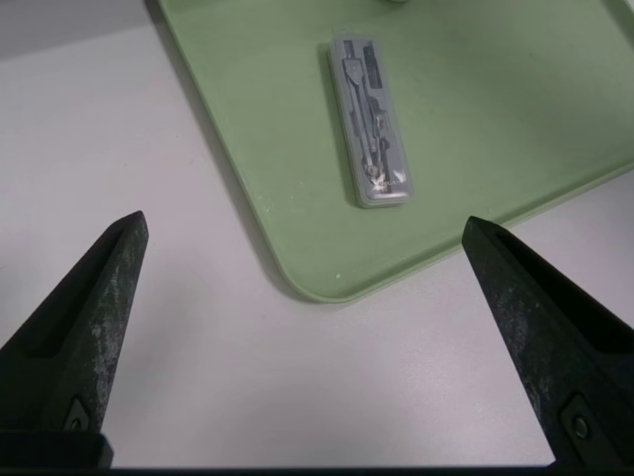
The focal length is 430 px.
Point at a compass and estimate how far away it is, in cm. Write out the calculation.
Position in the image: (370, 122)
Opposite edges: (342, 124), (394, 113)
Span in pixels = √((394 - 342)² + (124 - 113)²) = 53 px
True span ≈ 3.7 cm
Depth = focal length · true span / span in pixels = 430 · 3.7 / 53 = 30.0 cm
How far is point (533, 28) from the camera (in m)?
0.348
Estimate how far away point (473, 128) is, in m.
0.310
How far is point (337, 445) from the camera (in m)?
0.239
